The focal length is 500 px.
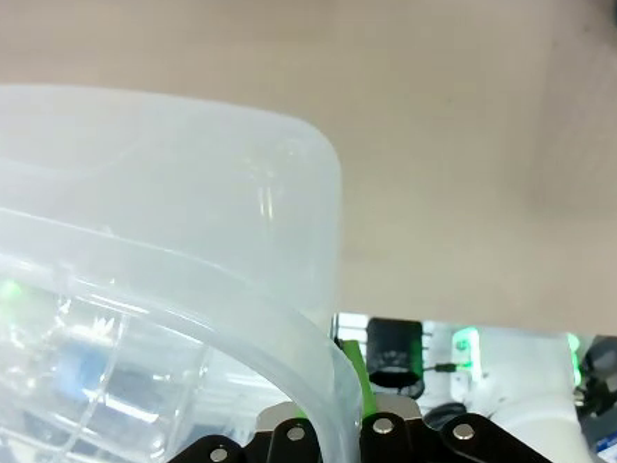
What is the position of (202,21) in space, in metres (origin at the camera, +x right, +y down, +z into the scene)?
(-0.072, -0.142, 0.318)

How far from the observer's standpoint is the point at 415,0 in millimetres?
294

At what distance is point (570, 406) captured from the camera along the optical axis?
488mm

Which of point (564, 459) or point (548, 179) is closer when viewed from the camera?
point (548, 179)

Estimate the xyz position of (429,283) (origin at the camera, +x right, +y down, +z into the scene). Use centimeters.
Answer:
(10.6, 4.5, 43.4)

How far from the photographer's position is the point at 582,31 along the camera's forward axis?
285 mm

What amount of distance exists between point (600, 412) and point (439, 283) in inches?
56.23

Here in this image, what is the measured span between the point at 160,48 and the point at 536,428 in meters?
0.504

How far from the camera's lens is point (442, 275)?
42.7cm

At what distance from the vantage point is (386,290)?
0.445 meters

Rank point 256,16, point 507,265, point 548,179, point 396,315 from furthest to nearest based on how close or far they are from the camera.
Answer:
point 396,315
point 507,265
point 548,179
point 256,16

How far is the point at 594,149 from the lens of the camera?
1.098 feet

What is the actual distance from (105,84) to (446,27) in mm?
249

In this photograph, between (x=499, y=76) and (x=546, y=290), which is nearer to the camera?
(x=499, y=76)

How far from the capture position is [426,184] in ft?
1.230

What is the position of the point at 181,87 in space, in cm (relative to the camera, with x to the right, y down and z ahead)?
(-9.2, -10.5, 35.1)

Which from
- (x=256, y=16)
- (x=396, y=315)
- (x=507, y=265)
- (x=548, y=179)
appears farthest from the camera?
(x=396, y=315)

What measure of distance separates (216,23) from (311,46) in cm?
6.6

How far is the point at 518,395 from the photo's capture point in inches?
20.24

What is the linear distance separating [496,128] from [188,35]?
22.5 cm

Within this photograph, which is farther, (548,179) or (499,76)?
(548,179)

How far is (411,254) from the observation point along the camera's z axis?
1.368ft

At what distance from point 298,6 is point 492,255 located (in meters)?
0.252
